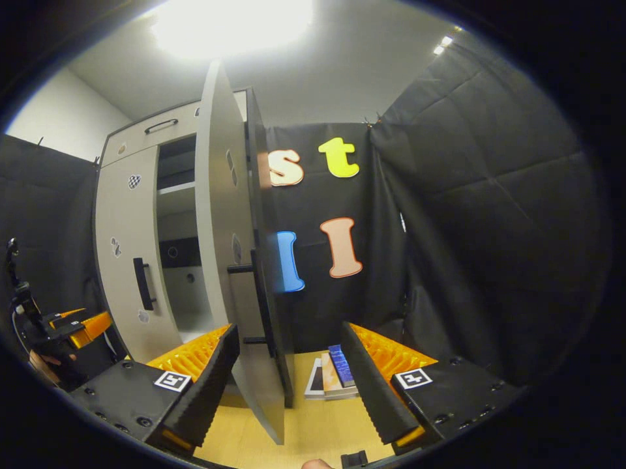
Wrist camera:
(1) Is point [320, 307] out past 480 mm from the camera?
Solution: Yes.
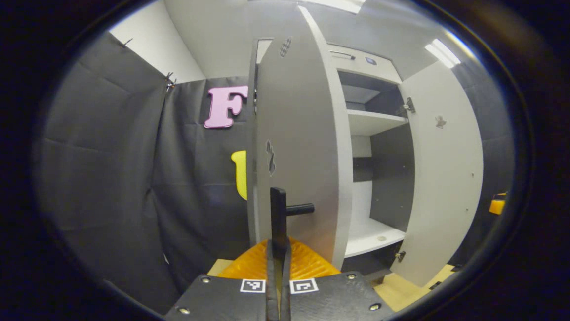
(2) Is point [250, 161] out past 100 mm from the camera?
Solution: Yes.
